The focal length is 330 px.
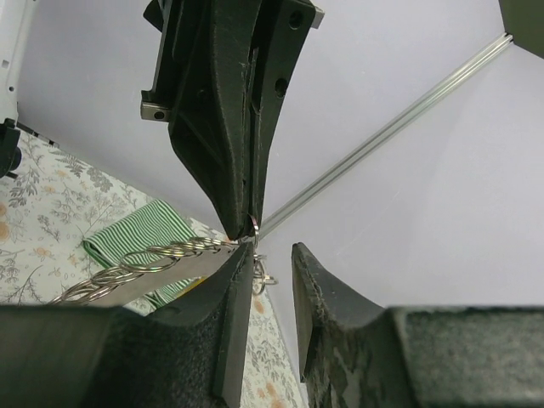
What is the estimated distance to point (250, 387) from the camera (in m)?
0.669

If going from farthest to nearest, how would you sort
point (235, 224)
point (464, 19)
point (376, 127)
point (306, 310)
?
point (376, 127), point (464, 19), point (235, 224), point (306, 310)

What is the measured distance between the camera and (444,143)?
85.5cm

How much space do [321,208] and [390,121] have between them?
1.068 feet

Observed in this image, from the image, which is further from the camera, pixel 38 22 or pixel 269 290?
pixel 269 290

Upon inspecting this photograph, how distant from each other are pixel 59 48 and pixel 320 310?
0.745 m

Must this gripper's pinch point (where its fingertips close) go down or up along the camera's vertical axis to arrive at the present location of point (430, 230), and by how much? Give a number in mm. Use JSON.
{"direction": "down", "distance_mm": 36}

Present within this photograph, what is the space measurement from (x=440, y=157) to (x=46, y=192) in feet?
2.865

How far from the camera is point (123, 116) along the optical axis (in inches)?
28.86

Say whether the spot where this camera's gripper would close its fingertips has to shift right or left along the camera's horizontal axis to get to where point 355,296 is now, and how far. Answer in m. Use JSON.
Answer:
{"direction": "right", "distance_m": 0.022}

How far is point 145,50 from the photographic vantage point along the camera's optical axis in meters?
0.655

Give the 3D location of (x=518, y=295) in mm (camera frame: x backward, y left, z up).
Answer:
(-644, -476, -171)

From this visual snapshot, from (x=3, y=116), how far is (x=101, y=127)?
0.377 m

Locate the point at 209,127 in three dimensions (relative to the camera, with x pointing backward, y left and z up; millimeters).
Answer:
(-186, 37, 45)

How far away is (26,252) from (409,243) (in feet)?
2.519

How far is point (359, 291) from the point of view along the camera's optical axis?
843mm

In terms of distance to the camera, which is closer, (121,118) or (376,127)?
(121,118)

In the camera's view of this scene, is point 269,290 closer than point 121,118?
No

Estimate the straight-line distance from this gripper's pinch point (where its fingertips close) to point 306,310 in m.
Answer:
0.068

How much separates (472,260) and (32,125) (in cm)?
97.0

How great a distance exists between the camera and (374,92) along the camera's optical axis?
2.892ft

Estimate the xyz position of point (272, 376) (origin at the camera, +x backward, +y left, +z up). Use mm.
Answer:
(-749, 6, -381)

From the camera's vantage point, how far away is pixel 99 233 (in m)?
0.589

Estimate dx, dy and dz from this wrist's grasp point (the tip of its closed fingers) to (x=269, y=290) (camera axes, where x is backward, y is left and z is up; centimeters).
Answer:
(-87.1, 1.5, -23.4)

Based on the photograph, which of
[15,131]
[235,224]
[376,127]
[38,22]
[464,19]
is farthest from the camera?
[376,127]

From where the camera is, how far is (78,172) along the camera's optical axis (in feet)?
2.180

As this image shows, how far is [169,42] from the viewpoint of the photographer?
172 millimetres
